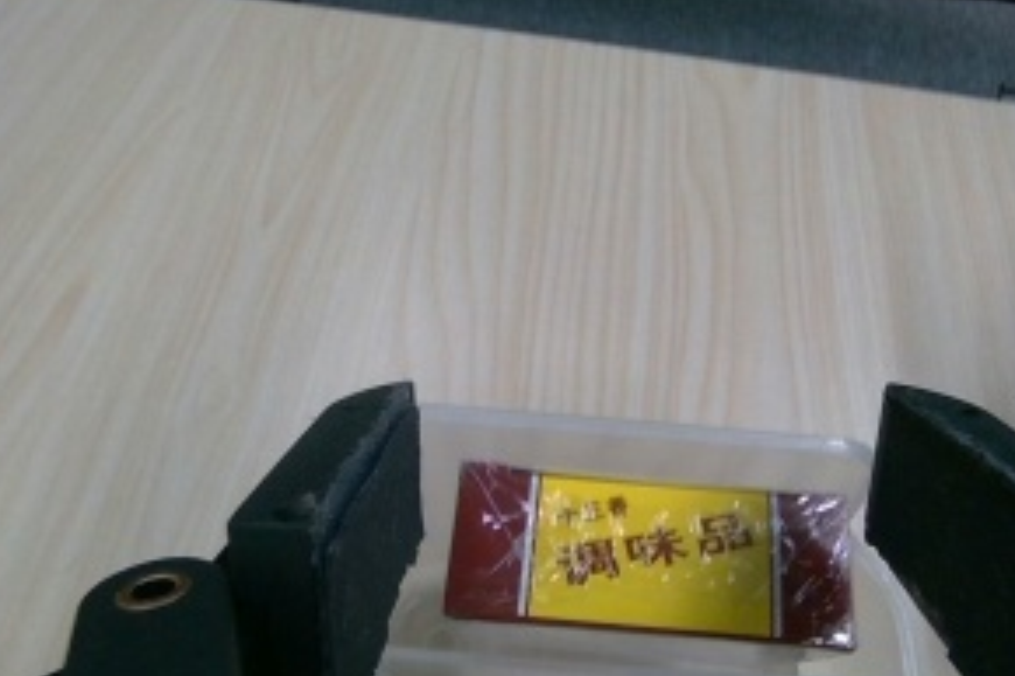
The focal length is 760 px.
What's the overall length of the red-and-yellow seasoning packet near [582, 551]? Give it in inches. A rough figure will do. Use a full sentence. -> The longest side of the red-and-yellow seasoning packet near [582, 551] is approximately 2 inches.
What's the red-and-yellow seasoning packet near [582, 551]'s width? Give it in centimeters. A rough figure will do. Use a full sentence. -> A grasp on the red-and-yellow seasoning packet near [582, 551] requires a jaw opening of about 2 centimeters.
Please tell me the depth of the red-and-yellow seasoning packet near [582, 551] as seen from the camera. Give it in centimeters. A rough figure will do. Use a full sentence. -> The red-and-yellow seasoning packet near [582, 551] lies at roughly 9 centimeters from the camera.
